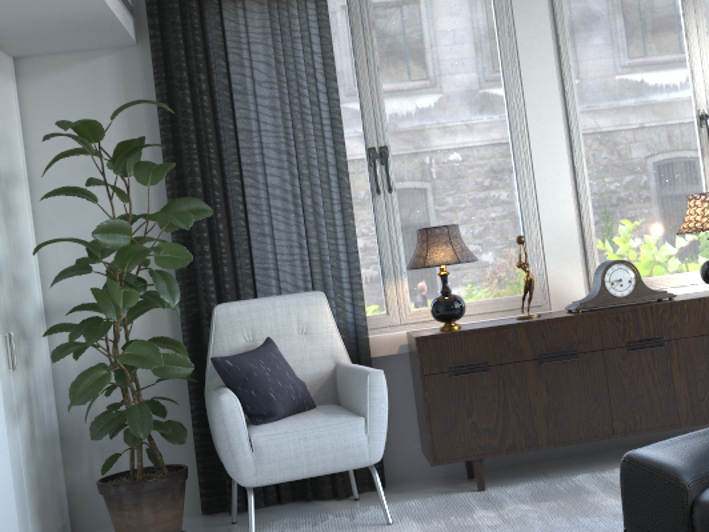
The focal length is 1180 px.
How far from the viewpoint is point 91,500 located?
15.8ft

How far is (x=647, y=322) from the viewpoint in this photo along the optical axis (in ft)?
14.4

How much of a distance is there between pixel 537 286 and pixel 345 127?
1.03 meters

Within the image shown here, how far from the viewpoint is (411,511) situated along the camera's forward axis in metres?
4.24

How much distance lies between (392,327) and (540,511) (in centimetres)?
118

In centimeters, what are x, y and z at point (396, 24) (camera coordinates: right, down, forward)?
(18, -100, 489)

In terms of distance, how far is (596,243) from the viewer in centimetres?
489

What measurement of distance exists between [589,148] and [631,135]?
190 millimetres

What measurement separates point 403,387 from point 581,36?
165 cm

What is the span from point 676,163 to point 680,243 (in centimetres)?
34

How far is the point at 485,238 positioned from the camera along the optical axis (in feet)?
16.1

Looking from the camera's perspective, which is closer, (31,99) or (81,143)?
(81,143)

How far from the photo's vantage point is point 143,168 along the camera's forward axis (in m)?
4.12

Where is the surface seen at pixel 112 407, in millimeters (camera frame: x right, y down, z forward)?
(-873, 512, 4405)

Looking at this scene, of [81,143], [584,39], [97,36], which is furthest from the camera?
[584,39]

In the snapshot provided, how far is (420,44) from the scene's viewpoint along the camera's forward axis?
4890mm

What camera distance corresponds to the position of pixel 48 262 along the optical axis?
4.80 metres

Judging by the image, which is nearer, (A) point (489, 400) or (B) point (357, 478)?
(A) point (489, 400)

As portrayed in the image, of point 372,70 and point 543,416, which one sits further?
point 372,70

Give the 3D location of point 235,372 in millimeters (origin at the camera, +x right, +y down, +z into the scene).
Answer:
(-413, 372, 4197)

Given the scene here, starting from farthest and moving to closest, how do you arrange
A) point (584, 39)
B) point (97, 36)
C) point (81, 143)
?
point (584, 39) > point (97, 36) > point (81, 143)

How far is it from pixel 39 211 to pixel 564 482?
231 cm

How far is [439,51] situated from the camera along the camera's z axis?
193 inches
